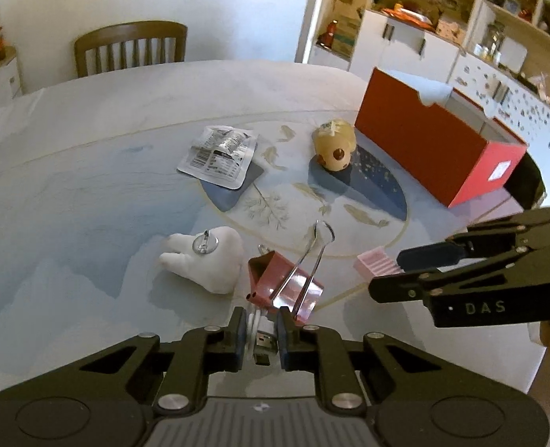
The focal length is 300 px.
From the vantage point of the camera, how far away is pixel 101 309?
17.7cm

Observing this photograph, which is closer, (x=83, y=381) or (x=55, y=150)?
(x=83, y=381)

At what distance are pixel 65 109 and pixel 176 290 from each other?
393 mm

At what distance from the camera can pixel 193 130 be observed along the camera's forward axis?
0.36 metres

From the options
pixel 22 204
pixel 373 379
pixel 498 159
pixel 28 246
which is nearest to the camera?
pixel 373 379

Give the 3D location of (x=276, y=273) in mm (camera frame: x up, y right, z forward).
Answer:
(-29, 1, 171)

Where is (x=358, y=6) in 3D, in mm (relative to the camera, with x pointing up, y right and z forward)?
(2238, 880, 2352)

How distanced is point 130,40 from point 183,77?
2.460ft

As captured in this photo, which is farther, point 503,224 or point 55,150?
point 55,150

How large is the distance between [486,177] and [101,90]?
643mm

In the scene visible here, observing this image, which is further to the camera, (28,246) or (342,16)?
(342,16)

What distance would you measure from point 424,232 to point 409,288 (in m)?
0.17

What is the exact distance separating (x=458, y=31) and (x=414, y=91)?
2.19 meters

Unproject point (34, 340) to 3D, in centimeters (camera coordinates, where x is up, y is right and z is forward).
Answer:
(-7.9, -16.9, 14.5)

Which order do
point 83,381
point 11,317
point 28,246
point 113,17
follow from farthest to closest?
point 113,17, point 28,246, point 11,317, point 83,381

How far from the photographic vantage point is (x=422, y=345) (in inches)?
8.04

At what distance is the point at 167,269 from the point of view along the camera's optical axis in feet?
0.65

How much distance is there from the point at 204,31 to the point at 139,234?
1.21 meters

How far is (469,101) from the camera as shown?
492 millimetres

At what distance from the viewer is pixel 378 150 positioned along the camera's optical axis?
1.377 feet

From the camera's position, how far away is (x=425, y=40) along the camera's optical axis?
1.77m

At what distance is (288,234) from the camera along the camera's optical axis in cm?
26.2

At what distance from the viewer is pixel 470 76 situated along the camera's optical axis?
5.169ft
